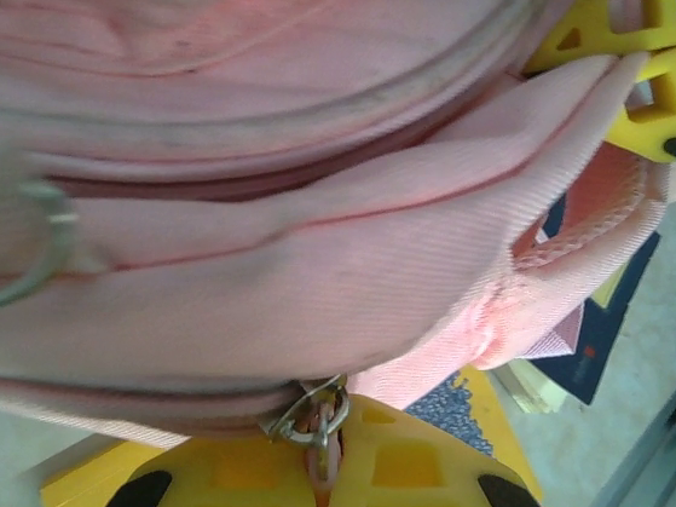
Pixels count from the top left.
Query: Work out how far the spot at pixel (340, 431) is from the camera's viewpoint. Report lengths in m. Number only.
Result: 0.075
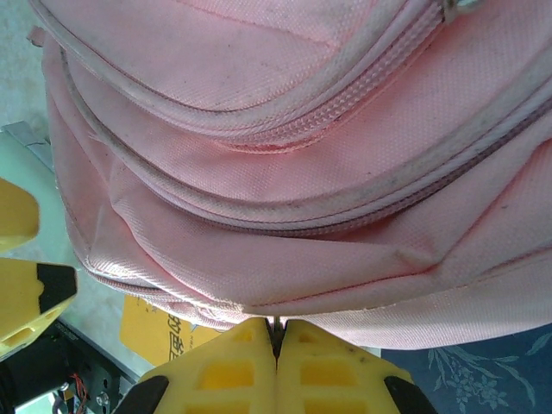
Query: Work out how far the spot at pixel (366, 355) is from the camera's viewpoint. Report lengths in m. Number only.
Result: 0.070
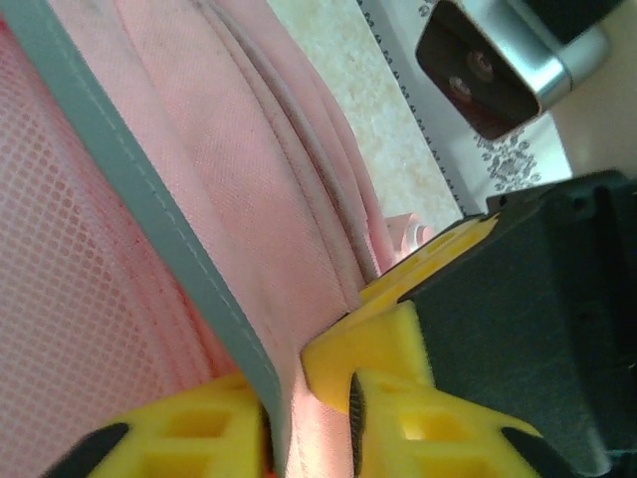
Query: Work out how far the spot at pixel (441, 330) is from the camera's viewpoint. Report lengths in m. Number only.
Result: 0.087
